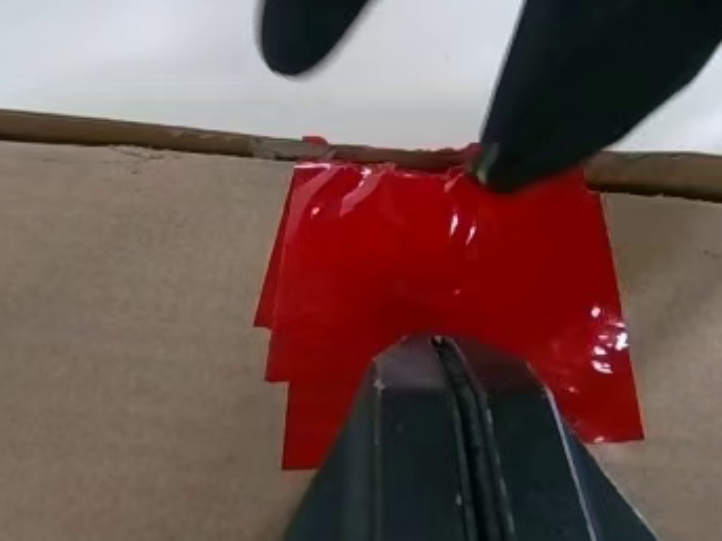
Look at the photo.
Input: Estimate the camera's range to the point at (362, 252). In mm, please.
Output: About 112 mm.
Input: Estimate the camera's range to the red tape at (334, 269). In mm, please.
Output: About 110 mm.
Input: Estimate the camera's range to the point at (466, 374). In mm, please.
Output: About 81 mm.
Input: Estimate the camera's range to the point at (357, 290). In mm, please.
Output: About 108 mm.
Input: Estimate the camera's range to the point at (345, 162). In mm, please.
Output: About 122 mm.
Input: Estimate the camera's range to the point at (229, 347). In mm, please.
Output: About 102 mm.
